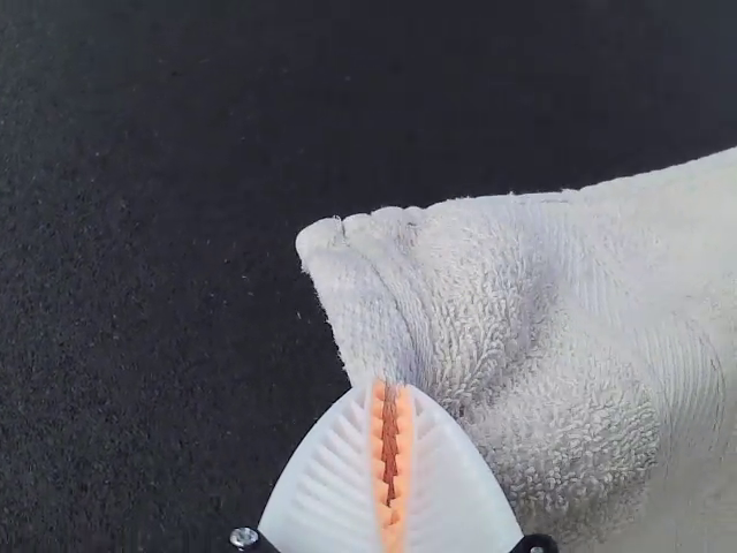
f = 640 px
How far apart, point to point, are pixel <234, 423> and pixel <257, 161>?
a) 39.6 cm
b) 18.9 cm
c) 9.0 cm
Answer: c) 9.0 cm
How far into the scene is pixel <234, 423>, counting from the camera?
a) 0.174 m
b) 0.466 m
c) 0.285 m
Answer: a) 0.174 m
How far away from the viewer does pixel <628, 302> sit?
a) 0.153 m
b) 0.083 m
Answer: a) 0.153 m
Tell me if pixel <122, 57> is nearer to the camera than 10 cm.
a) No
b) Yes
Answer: a) No
